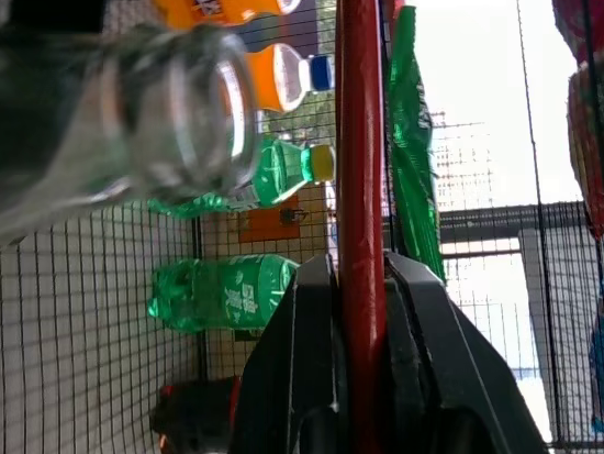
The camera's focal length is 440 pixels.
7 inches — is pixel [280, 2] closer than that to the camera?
No.
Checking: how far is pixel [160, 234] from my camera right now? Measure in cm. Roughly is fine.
39 centimeters.
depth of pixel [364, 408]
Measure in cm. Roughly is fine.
6 centimeters.
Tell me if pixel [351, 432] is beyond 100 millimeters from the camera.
No.
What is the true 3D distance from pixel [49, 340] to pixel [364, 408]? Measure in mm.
248 millimeters.
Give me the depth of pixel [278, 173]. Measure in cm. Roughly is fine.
35 centimeters.
